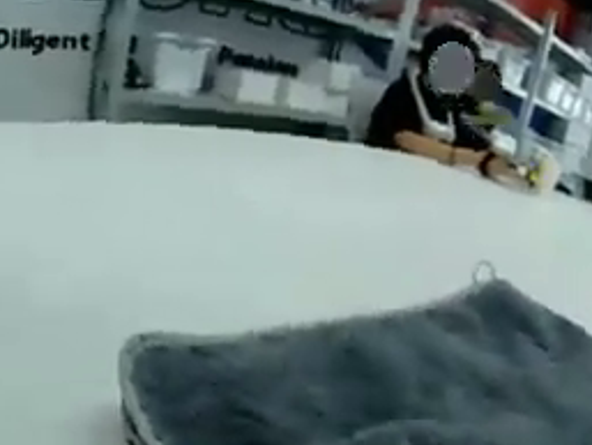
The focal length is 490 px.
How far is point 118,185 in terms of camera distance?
22.41 inches

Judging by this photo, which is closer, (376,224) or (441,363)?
(441,363)

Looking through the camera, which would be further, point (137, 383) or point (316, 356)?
point (316, 356)

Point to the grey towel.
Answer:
(392,425)

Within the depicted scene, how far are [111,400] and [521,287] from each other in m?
0.48

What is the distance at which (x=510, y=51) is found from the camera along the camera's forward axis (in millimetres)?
3391

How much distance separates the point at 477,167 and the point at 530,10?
3.83 metres

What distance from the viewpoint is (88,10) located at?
2.28 m

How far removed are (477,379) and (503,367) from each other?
31 mm

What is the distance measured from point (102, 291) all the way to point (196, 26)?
8.717 ft

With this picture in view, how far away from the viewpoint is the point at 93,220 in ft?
1.48

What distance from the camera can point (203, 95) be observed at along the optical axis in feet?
7.62

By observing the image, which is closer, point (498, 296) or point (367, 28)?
point (498, 296)

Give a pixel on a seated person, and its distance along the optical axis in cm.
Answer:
(436, 102), 168.6 cm

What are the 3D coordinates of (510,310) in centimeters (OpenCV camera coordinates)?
(16.7, 6.3, 35.1)

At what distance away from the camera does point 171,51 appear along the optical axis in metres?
2.19

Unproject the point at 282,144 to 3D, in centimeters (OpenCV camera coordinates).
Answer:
(-3.0, -17.2, 105.8)

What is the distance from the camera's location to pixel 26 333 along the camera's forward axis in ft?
0.86

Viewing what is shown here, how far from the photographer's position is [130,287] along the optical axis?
0.34 m
